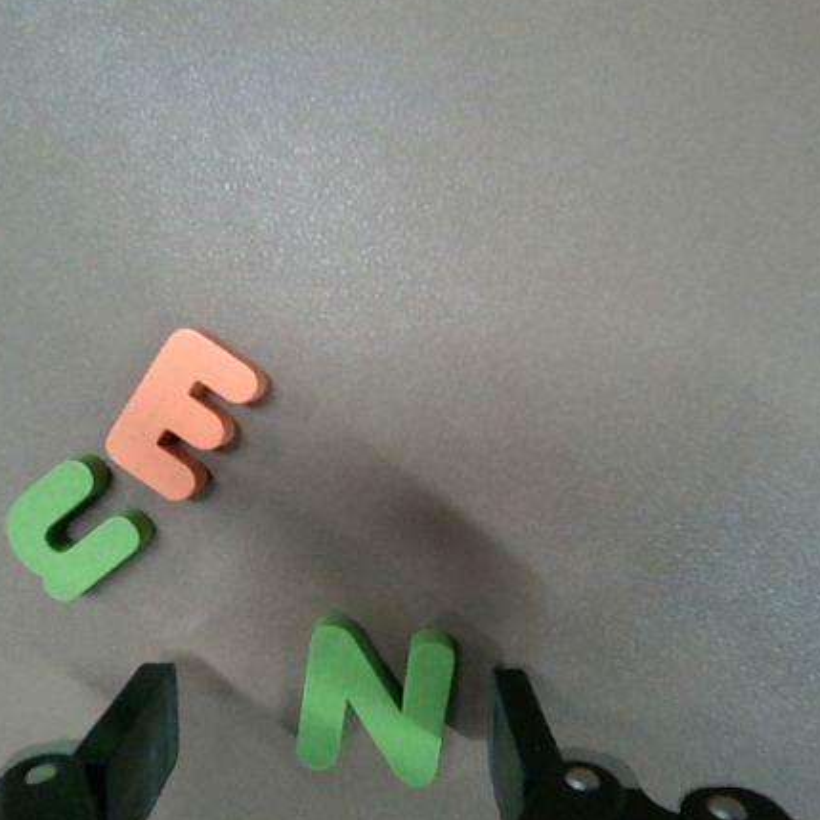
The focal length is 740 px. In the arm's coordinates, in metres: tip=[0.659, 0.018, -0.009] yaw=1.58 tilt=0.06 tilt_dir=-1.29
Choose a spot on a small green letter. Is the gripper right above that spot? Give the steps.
Small green letter: at (345, 671)
Spot straight below the gripper: (332, 720)
Offset right in the image ≈ 0.005 m
Offset up in the image ≈ 0.017 m
Image right, in the arm's axes = (cos(yaw), sin(yaw)) = (cos(1.58), sin(1.58)) = (-0.009, 1.000)
Image up, in the arm's axes = (-sin(yaw), cos(yaw)) = (-1.000, -0.009)
Move = offset right × image right + offset up × image up = 0.005 × (-0.009, 1.000) + 0.017 × (-1.000, -0.009) = (-0.017, 0.005) m
New position = tip + move = (0.659, 0.018) + (-0.017, 0.005) = (0.642, 0.023) m
Length of the move = √((-0.017)² + 0.005²) = 0.018 m
Lined up (within 0.02 m)? 0.018 < 0.02, so yes
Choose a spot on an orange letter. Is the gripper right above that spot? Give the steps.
Orange letter: at (167, 411)
Spot straight below the gripper: (332, 720)
Offset right in the image ≈ -0.028 m
Offset up in the image ≈ 0.070 m
Image right, in the arm's axes = (cos(yaw), sin(yaw)) = (cos(1.58), sin(1.58)) = (-0.009, 1.000)
Image up, in the arm's axes = (-sin(yaw), cos(yaw)) = (-1.000, -0.009)
Move = offset right × image right + offset up × image up = -0.028 × (-0.009, 1.000) + 0.070 × (-1.000, -0.009) = (-0.070, -0.029) m
New position = tip + move = (0.659, 0.018) + (-0.070, -0.029) = (0.589, -0.011) m
Length of the move = √((-0.070)² + (-0.029)²) = 0.076 m
Lined up (within 0.02 m)? 0.076 ≥ 0.02, so no
